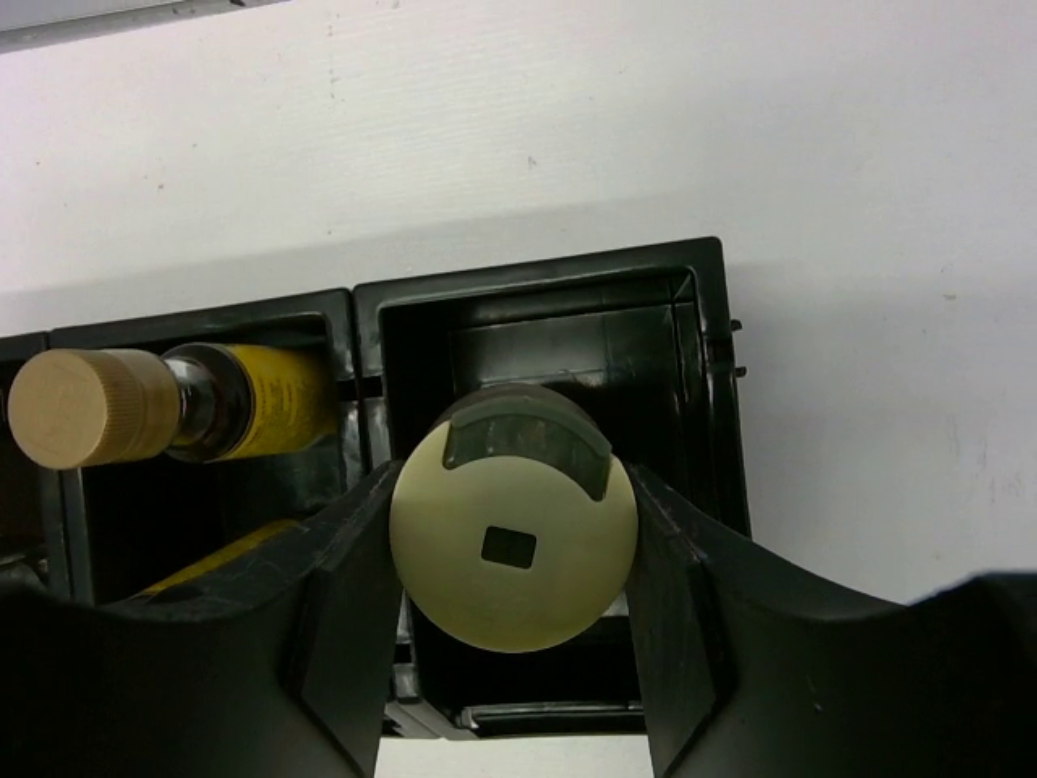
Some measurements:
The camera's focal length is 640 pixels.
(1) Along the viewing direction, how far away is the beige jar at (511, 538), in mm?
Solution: about 117 mm
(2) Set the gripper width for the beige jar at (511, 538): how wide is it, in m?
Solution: about 0.047 m
